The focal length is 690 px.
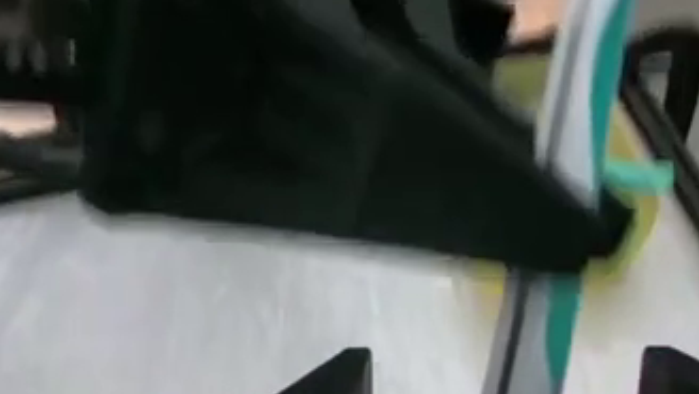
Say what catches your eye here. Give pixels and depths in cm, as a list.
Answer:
- teal-and-white-handled spoon [574, 60]: 9.8 cm

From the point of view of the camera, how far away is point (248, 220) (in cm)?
11.8

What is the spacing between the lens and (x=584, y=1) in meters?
0.097

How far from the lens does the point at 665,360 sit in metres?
0.092

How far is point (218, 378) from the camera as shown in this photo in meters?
0.473

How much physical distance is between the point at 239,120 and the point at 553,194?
5.4 centimetres

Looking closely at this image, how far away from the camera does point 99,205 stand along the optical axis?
4.52 inches

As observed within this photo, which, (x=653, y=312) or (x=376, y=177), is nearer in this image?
(x=376, y=177)

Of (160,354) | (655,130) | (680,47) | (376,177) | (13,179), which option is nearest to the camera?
(376,177)

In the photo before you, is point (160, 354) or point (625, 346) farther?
point (160, 354)

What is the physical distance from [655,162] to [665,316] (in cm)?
14.8

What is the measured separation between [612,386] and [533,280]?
1.156ft

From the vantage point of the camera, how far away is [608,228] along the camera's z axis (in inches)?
3.87

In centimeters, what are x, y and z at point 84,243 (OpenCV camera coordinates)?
(-21.4, 4.0, 59.2)

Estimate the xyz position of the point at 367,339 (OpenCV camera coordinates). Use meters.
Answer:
(0.014, 0.099, 0.471)

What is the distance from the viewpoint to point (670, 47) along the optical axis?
58.9 centimetres

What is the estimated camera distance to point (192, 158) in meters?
0.119

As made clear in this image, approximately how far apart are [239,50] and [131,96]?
1.8 cm
